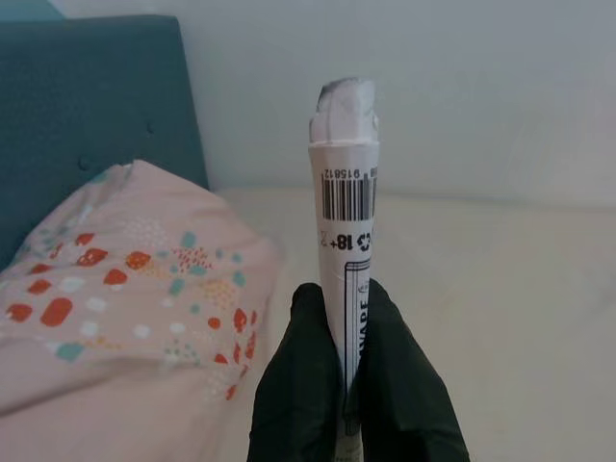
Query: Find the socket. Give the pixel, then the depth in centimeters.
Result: The camera can't see the socket from here.
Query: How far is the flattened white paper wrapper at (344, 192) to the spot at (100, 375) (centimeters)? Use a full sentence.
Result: A string stretched from the flattened white paper wrapper at (344, 192) to the spot at (100, 375) would measure 43.0 centimeters.
